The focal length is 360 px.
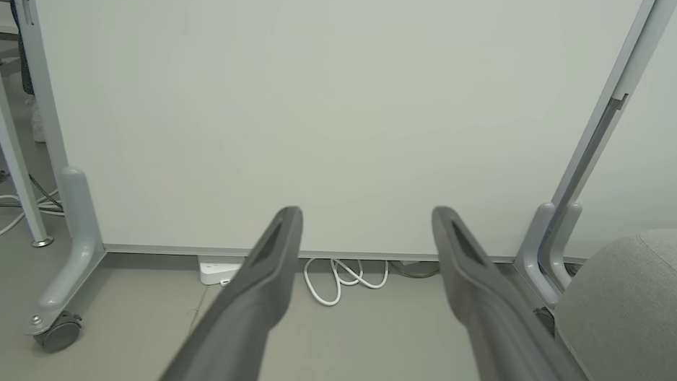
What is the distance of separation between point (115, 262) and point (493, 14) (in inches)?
35.30

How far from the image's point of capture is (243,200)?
2.308ft

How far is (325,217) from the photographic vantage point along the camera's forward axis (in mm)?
734

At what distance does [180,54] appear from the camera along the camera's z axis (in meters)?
0.57

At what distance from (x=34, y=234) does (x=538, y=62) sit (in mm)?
1092

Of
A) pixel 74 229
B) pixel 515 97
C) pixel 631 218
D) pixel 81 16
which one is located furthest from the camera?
pixel 631 218

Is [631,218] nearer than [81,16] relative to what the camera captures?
No

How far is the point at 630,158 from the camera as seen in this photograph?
0.71 m

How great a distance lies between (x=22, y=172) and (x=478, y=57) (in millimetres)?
920

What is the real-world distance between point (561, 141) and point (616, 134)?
0.430 feet

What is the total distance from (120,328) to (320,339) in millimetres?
355

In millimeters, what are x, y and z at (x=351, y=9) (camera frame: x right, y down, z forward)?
(20, -281, 544)

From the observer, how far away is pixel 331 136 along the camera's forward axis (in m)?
0.65

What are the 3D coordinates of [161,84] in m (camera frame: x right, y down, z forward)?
(-0.280, -0.169, 0.588)

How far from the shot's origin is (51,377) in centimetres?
57.4

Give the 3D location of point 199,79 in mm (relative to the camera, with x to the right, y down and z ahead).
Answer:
(-220, -178, 587)

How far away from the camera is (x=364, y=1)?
53.9cm

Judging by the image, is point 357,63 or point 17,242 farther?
point 17,242

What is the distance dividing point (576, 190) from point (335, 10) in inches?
25.25

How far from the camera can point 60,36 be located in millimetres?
547

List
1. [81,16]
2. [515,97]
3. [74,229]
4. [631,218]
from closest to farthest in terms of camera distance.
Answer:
[81,16]
[515,97]
[74,229]
[631,218]

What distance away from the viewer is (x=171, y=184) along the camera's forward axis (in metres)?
0.68

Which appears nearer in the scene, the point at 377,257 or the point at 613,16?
the point at 613,16
